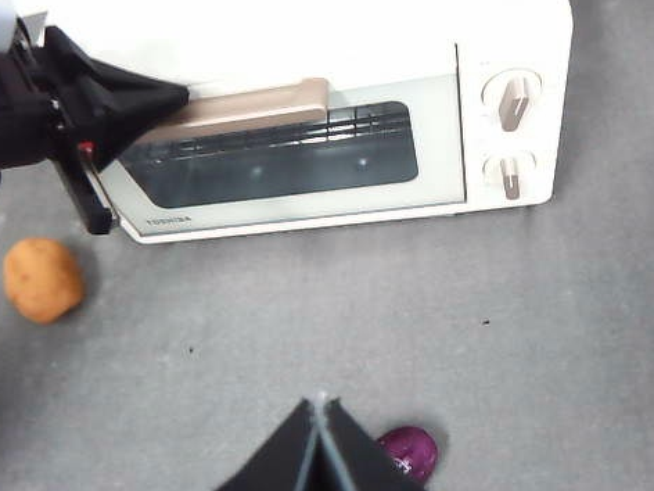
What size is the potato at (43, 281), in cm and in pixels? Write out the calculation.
True size ≈ 7.8 cm
Edges: (16, 243), (65, 312)
Size in pixels = √((65 - 16)² + (312 - 243)²) = 85 px
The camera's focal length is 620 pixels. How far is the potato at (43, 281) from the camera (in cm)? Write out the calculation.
Depth = focal length × true size / size in pixels = 620 × 7.8 / 85 = 56.9 cm
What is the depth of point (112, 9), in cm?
44.5
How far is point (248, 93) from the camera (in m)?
0.395
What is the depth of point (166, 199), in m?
0.518
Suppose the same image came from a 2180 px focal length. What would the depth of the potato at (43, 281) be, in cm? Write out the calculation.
Depth = focal length × true size / size in pixels = 2180 × 7.8 / 85 = 200.0 cm
